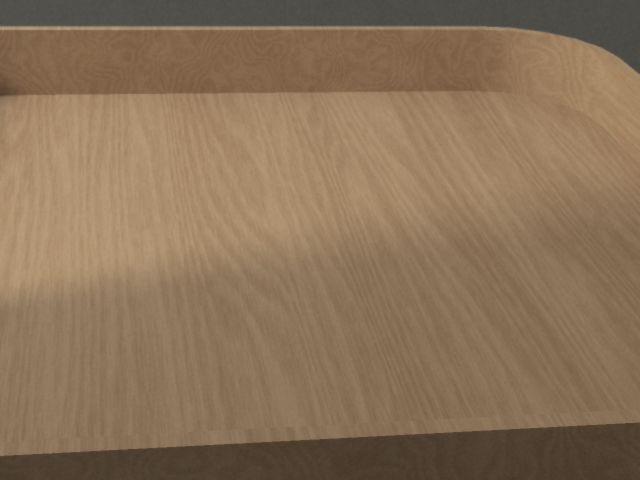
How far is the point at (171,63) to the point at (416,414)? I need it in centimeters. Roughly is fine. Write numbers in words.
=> twenty-five centimetres
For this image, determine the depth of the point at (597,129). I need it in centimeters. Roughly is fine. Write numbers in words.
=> fifty centimetres
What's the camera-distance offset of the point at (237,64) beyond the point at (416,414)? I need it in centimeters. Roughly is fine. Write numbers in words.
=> twenty-one centimetres
